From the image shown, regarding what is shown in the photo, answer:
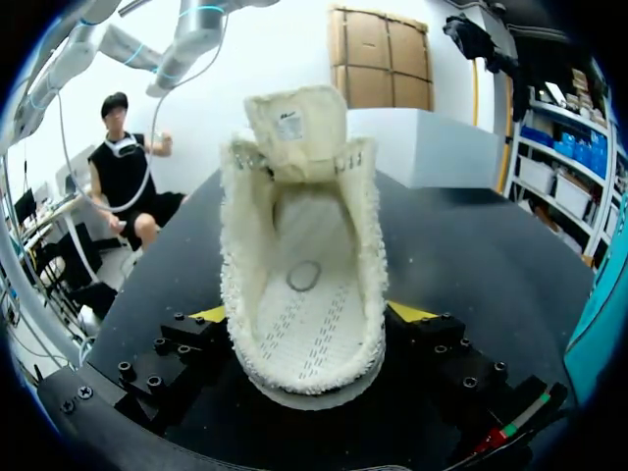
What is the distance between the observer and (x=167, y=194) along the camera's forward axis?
1051mm

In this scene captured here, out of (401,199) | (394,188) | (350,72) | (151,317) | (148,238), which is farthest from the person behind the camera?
(350,72)

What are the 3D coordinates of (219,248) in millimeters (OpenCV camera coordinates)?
(-93, 16, 188)

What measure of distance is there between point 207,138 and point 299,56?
0.889 metres

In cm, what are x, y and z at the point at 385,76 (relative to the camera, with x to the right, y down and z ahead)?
(49.5, -110.4, 110.0)

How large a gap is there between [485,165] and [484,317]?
422 millimetres

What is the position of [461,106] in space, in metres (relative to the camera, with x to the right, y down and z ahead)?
(1.036, -0.890, 0.989)

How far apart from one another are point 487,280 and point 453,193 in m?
0.240

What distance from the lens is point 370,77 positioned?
109.7cm

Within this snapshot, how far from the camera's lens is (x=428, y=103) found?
4.019 ft

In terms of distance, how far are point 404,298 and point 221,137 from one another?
1.545 m

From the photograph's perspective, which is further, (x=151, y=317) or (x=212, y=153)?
(x=212, y=153)

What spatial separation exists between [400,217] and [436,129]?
0.194m

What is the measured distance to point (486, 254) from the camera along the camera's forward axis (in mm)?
165

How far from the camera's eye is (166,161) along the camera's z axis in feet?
4.120

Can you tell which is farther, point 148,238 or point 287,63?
point 287,63

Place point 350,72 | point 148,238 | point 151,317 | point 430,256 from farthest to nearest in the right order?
point 350,72
point 148,238
point 430,256
point 151,317

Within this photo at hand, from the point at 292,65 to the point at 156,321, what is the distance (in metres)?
1.565

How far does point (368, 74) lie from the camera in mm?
1086

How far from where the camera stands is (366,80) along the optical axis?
111.0 centimetres

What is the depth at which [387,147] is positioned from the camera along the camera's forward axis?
0.375 m

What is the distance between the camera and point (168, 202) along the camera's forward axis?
3.377 ft

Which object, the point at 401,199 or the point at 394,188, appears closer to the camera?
the point at 401,199
